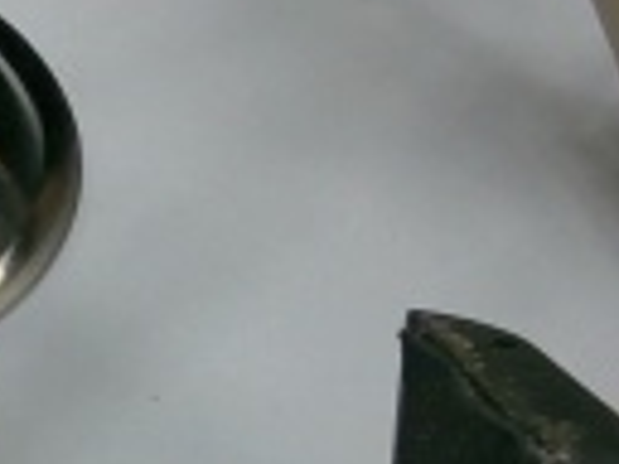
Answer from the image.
Please report the distance between the lens and the surface at (x=123, y=422). (Unit: centimeters) Just the number.
=> 20.7
Roughly how far is the surface at (x=12, y=418) from the surface at (x=355, y=171) in the actual scene (centimeters)? Just the number.
=> 12.6
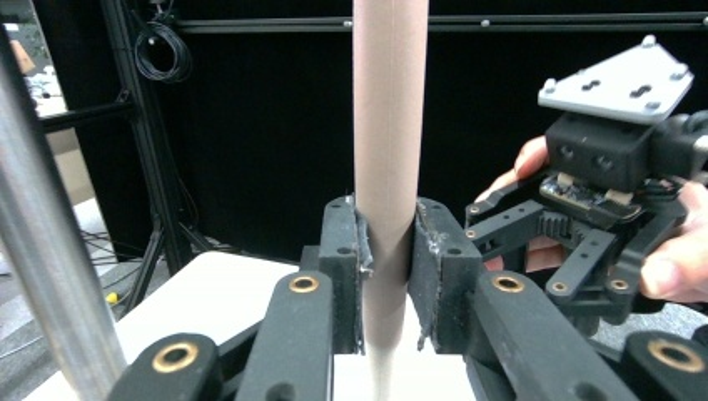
Please report the distance between the lens and the surface at (x=667, y=192). (Unit: centimeters) Just the number.
=> 17.8
Roughly how far is the surface at (x=667, y=192) from the surface at (x=284, y=204) in the actual scene (centimeters)? Just the number.
=> 126.2
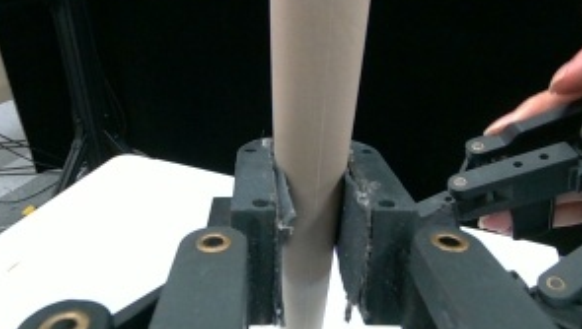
Please report the distance between the lens and the surface at (x=440, y=97). (Unit: centimeters) Just the number.
=> 108.4
Roughly how far is the surface at (x=358, y=233) from the surface at (x=26, y=253) in the actual scene (centimeters)? Just the number.
=> 49.4
